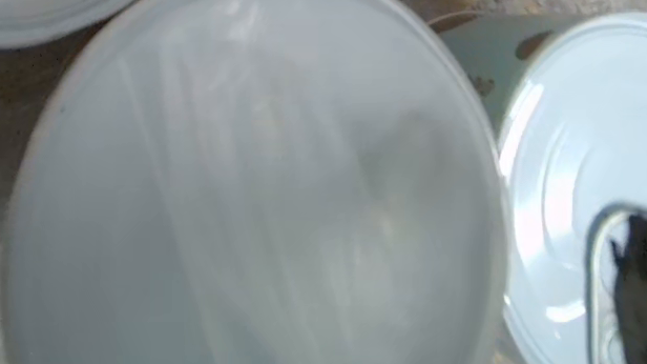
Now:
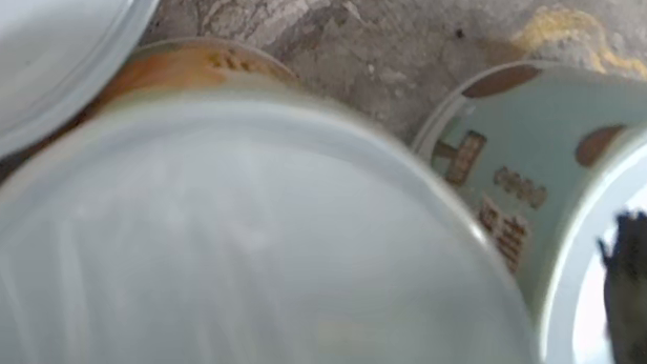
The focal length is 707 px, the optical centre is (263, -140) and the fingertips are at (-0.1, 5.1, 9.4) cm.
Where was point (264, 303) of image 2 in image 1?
[312, 107]
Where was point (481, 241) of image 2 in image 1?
[460, 80]
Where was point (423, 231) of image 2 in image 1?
[423, 66]
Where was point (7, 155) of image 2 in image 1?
[84, 26]
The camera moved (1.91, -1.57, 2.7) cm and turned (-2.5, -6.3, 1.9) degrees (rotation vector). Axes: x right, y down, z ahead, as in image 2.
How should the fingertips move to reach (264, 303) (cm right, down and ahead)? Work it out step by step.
In image 1: (312, 107)
Lens distortion: small
Corrected for the turn = (312, 107) rotated by (2.5, 6.3, -1.9) degrees = (397, 73)
Parallax in y = 73 - 303 = -230 px
Pixels from centre = 73 - (-140) = 213 px
Depth = (focal length * move down - pixels from centre * move ahead) / parallax = (707 * (-1.57) - 213 * 2.7) / (-230) = (-1109.99 - 575.1) / (-230) = -1685.09 / (-230) = 7.3 cm
Right of the camera ~ 0.0 cm
Down from the camera ~ 4.3 cm
From the fingertips = (right, down, depth) - fingertips = (0.0, 4.3, 7.3) - (-0.1, 5.1, 9.4) = (0.1, -0.8, -2.1) cm
Between the fingers? maybe
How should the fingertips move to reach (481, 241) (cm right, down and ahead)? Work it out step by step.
In image 1: (460, 80)
Lens distortion: small
Corrected for the turn = (460, 80) rotated by (2.5, 6.3, -1.9) degrees = (551, 46)
Parallax in y = 46 - 241 = -195 px
Pixels from centre = 46 - (-140) = 186 px
Depth = (focal length * move down - pixels from centre * move ahead) / parallax = (707 * (-1.57) - 186 * 2.7) / (-195) = (-1109.99 - 502.2) / (-195) = -1612.19 / (-195) = 8.3 cm
Right of the camera ~ 2.6 cm
Down from the camera ~ 4.1 cm
From the fingertips = (right, down, depth) - fingertips = (2.6, 4.1, 8.3) - (-0.1, 5.1, 9.4) = (2.7, -1.0, -1.1) cm
Between the fingers? maybe
